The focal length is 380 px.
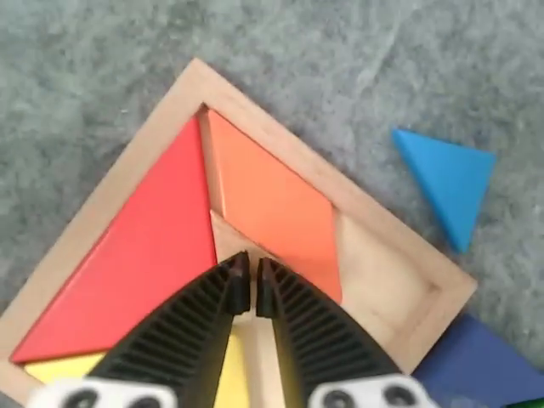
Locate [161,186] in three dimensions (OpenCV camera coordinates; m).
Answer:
(-0.039, -0.006, 0.127)

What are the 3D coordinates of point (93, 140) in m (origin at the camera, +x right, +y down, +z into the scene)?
(-0.064, -0.022, 0.132)

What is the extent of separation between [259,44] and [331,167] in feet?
0.158

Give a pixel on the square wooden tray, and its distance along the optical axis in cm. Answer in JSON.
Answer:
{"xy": [111, 200], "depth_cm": 12.6}

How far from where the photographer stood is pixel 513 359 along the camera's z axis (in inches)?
5.29

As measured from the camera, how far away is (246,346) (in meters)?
0.132

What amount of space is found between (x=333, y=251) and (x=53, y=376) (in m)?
0.102

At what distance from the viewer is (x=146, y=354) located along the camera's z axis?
8.5cm

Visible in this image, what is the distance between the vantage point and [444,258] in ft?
0.433

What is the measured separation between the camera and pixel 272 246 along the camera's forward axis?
0.131m

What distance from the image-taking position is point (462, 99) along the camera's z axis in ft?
0.444

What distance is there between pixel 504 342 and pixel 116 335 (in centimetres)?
13.3

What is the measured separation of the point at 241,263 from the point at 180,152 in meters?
0.042

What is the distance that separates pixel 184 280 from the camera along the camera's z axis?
129mm

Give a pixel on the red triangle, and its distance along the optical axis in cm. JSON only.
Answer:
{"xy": [135, 263], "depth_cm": 12.7}

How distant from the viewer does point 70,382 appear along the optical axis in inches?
2.92

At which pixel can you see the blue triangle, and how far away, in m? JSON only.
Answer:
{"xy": [449, 178], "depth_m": 0.128}
